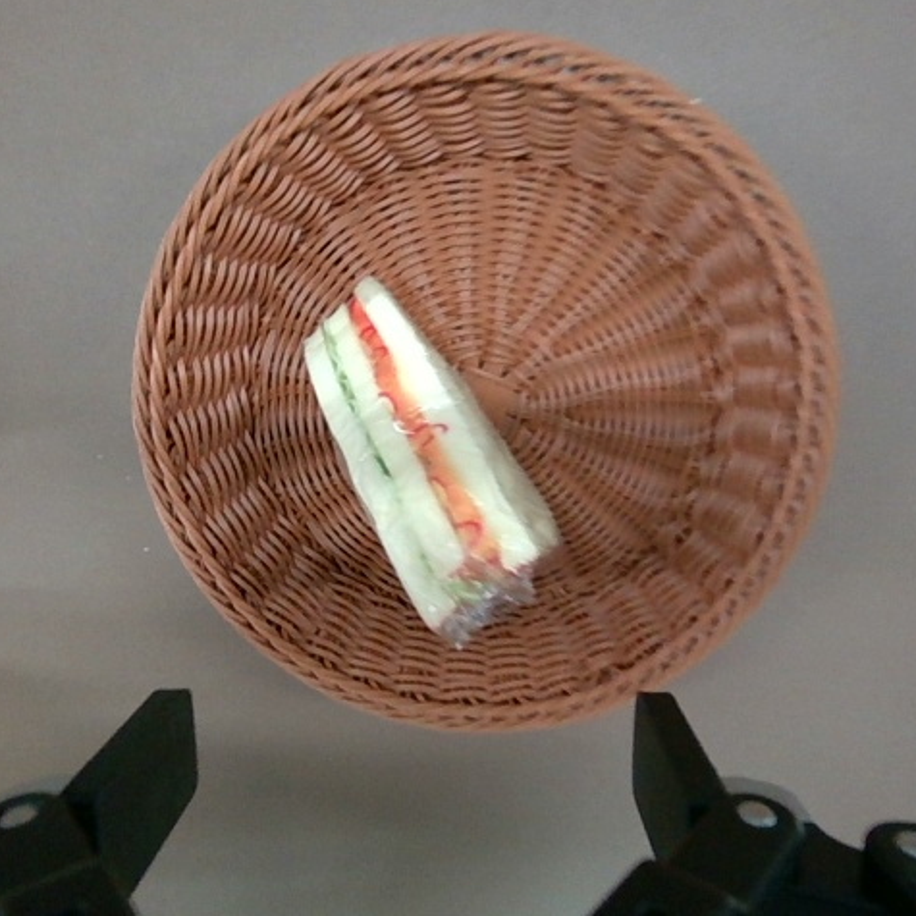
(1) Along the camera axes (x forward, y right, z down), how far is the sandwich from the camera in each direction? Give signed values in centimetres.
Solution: (27.3, -1.8, -0.1)
